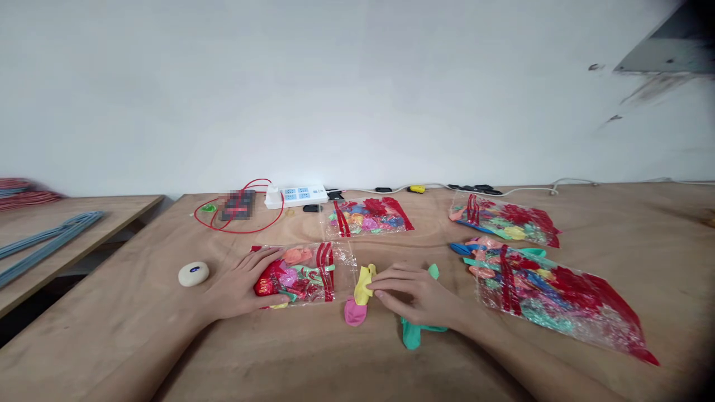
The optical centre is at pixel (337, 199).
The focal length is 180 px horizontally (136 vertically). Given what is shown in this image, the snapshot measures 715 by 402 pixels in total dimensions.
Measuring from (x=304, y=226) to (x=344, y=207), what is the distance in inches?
5.08

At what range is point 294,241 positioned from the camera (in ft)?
1.449

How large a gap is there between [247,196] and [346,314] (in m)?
0.537

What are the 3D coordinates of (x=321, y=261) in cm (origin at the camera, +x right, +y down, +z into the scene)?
(-2.9, 14.9, 32.3)

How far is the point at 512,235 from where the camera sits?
0.449m

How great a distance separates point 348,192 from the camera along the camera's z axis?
0.624 meters

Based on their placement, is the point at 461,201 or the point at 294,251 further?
the point at 461,201

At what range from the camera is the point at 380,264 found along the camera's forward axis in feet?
1.297

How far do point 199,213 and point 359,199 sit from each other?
489 mm

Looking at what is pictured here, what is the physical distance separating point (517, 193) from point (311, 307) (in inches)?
32.91

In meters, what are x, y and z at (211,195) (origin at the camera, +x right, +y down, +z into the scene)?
(-0.440, -0.021, 0.619)

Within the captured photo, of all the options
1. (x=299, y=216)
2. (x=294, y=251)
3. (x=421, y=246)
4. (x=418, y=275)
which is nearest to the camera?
(x=418, y=275)

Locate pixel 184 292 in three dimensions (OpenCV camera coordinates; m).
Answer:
(-0.290, 0.232, 0.338)

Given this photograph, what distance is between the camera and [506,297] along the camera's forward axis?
31.9 cm

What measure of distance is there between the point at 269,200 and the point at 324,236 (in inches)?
8.68

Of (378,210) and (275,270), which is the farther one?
(378,210)

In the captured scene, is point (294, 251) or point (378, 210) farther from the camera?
point (378, 210)

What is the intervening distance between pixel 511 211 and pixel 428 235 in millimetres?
255

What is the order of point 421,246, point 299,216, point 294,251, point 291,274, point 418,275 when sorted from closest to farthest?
point 418,275
point 291,274
point 294,251
point 421,246
point 299,216

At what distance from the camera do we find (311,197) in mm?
553

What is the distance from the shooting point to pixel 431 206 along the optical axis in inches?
22.43

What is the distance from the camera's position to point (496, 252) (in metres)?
0.387

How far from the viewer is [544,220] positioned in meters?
0.461
